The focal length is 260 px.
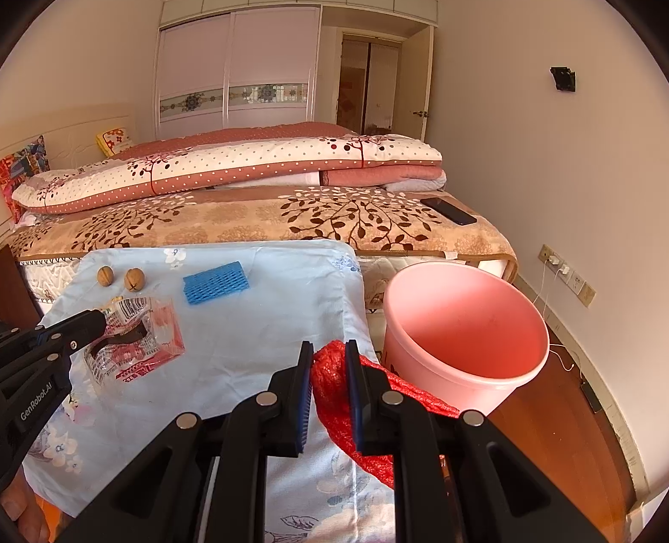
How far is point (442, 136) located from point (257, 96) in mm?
1787

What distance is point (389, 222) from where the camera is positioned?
21.15 inches

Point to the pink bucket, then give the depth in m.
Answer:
(464,335), 0.383 m

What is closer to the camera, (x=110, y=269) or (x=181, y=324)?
(x=181, y=324)

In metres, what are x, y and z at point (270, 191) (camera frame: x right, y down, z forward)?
(-0.164, -0.208, 0.641)

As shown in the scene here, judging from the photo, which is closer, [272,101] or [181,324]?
[181,324]

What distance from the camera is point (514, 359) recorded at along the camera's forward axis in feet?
0.929

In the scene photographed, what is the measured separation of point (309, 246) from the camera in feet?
1.409

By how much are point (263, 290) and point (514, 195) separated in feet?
5.195

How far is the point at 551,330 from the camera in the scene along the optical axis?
0.948 metres

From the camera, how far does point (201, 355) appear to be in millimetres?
241

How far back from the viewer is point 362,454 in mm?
62

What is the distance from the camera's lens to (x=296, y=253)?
0.398 meters

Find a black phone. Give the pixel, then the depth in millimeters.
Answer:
(448, 211), 601 millimeters

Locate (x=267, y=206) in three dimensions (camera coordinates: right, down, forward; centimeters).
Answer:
(-14.9, -14.6, 56.2)

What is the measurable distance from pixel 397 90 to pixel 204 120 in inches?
92.23

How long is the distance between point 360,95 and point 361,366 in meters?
3.734

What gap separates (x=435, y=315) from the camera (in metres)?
0.381

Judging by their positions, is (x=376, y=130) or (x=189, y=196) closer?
(x=189, y=196)

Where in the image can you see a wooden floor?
[545, 420]

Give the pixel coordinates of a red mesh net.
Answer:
(332, 378)
